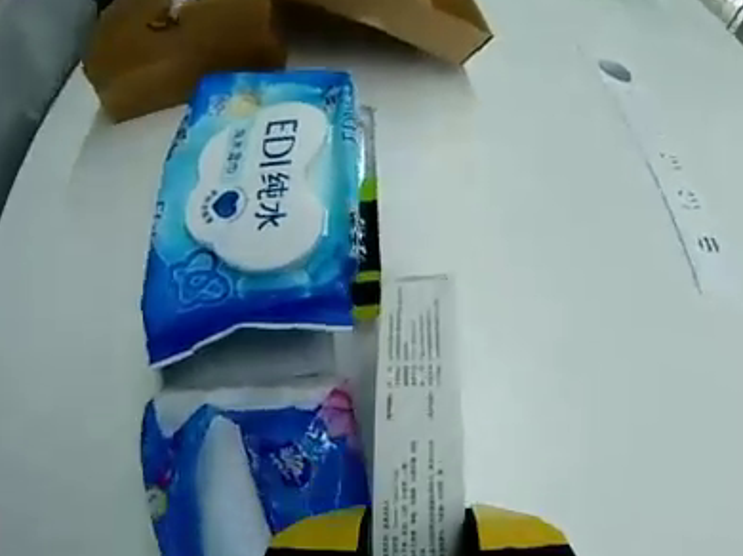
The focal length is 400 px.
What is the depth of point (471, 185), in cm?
23.8
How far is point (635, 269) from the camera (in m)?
0.24
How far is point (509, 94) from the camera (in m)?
0.27
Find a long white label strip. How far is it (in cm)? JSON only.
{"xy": [418, 436], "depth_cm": 11.7}
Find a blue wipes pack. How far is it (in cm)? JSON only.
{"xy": [260, 208], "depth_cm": 17.4}
